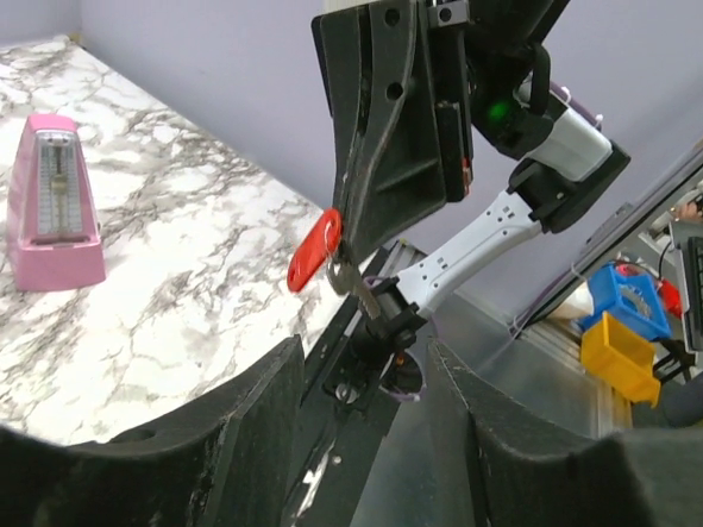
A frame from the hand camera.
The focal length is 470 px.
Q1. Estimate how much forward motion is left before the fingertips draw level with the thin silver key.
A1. about 5.2 centimeters

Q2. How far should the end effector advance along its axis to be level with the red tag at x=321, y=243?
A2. about 5.7 centimeters

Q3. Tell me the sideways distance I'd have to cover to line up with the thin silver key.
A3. left 1.0 centimeters

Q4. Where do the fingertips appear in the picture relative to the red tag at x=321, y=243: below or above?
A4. below

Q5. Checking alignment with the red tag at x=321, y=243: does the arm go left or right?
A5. left

